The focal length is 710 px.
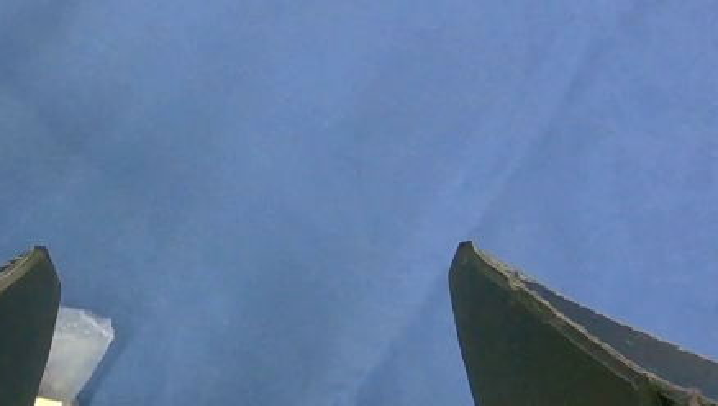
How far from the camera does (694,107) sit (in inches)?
15.75

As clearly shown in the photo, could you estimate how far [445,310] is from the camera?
322 mm

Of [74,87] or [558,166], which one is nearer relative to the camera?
[74,87]

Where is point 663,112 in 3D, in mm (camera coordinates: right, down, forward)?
(156, -48, 392)

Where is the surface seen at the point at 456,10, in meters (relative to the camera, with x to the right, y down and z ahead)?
(0.047, -0.095, 0.358)

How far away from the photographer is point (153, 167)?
0.285 meters

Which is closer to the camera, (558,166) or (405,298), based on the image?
(405,298)

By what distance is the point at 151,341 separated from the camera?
271mm

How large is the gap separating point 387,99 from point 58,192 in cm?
15.3

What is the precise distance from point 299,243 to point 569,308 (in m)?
0.199

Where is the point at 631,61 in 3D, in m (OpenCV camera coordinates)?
(0.140, -0.074, 0.391)

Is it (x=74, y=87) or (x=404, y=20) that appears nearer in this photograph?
(x=74, y=87)

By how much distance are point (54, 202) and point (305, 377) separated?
0.124 meters

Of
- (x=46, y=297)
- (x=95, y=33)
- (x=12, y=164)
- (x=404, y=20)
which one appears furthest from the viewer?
(x=404, y=20)

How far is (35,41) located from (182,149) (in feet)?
0.249

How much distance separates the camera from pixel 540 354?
108 millimetres

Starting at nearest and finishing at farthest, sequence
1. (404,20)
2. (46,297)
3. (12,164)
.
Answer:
1. (46,297)
2. (12,164)
3. (404,20)

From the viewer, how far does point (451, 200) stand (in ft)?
1.097

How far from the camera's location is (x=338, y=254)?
30.8cm

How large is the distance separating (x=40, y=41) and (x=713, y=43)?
1.157ft

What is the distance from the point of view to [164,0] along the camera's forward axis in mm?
302

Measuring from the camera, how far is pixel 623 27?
394 millimetres

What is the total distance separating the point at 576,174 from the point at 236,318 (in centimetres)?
18.3
